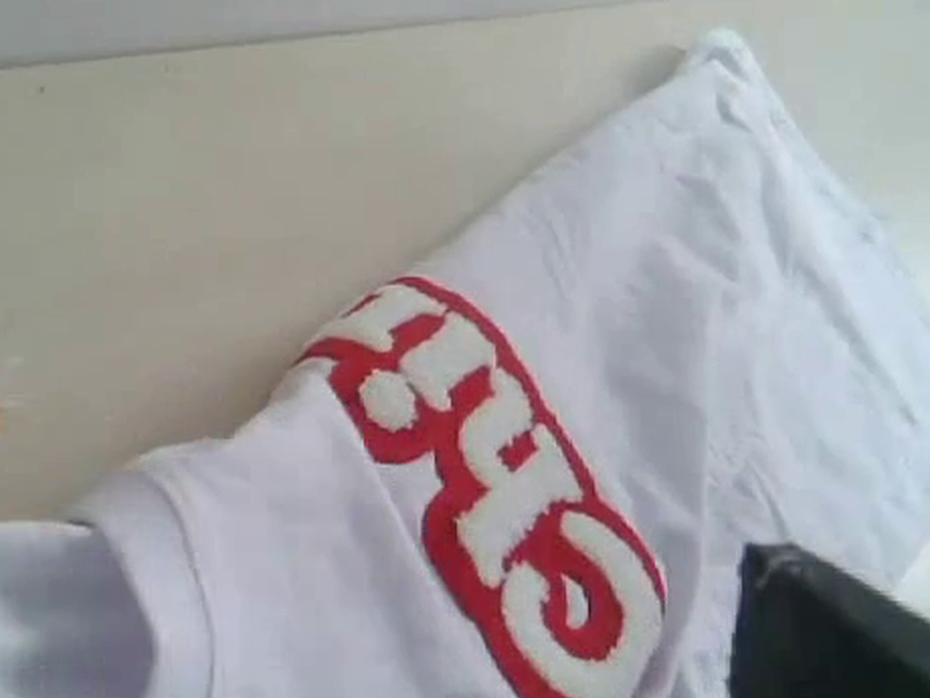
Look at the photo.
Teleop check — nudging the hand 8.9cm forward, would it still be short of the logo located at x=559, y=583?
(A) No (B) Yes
B
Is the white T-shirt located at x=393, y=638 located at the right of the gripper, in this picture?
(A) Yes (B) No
A
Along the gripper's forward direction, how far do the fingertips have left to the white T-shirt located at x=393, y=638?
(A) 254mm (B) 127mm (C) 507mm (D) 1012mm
B
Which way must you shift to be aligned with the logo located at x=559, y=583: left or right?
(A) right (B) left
A
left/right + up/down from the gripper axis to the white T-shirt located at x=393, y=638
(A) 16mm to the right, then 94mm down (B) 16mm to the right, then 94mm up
A
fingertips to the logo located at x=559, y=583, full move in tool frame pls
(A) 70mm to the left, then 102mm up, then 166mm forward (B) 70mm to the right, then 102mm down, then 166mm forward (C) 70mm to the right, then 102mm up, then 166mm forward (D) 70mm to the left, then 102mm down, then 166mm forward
B
